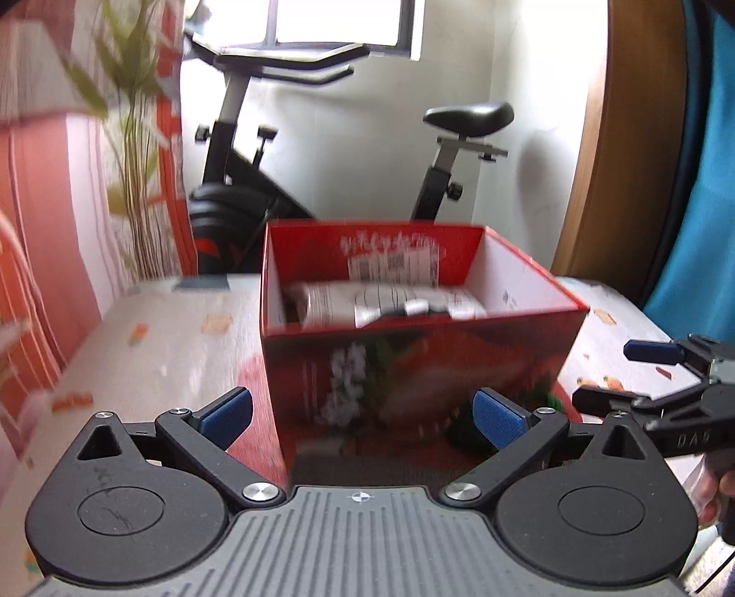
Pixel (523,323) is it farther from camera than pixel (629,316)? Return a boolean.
false

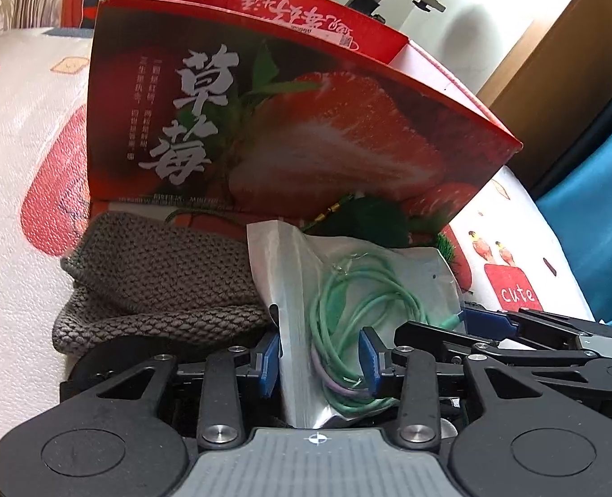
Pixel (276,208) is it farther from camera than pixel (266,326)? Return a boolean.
true

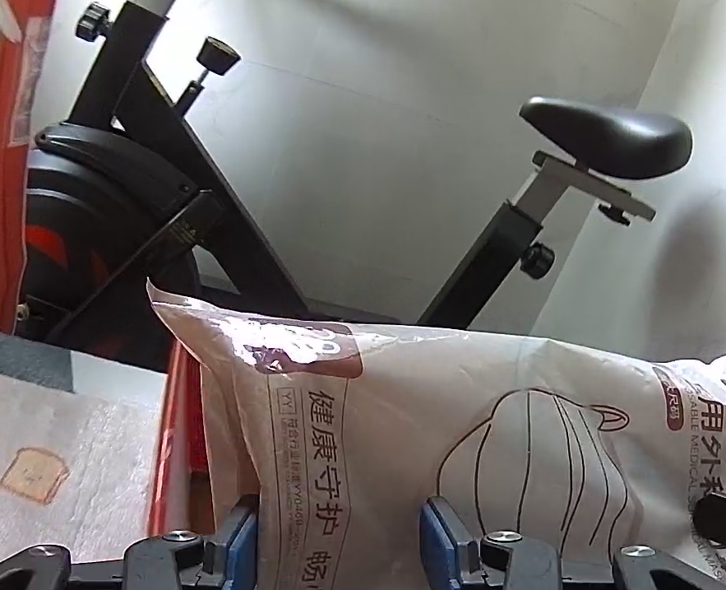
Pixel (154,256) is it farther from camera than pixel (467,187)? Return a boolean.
false

